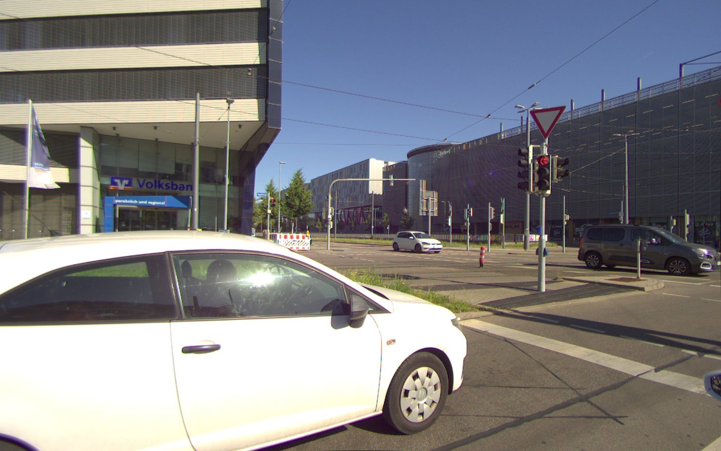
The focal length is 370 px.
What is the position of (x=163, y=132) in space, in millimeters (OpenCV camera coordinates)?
(-15500, -7157, 28721)

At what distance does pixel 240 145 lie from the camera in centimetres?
3302

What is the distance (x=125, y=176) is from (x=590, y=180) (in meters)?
66.9

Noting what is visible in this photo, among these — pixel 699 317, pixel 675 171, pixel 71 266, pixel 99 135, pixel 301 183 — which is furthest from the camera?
pixel 675 171

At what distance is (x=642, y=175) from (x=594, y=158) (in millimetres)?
7899

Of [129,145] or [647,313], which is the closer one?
[647,313]

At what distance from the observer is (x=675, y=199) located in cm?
5252

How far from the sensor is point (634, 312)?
6709 millimetres

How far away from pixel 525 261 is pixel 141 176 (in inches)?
1148

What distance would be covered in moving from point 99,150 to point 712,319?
35812mm

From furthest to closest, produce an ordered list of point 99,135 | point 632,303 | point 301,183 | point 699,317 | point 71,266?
point 301,183, point 99,135, point 632,303, point 699,317, point 71,266

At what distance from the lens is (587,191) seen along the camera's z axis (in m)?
63.8

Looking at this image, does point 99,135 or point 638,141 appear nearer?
point 99,135

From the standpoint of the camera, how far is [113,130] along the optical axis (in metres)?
28.5

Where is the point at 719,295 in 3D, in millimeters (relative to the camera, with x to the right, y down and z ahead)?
(8265, 1497, 8575)

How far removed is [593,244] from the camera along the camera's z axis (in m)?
15.4

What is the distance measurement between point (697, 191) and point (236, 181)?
5958 cm

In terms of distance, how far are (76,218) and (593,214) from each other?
230ft

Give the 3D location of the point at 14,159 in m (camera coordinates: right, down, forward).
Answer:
(-25.74, -4.89, 27.26)

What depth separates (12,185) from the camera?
29.1m

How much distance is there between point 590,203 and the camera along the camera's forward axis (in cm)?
6303

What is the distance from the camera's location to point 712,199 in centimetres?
4927

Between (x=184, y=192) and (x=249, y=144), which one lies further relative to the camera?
(x=249, y=144)
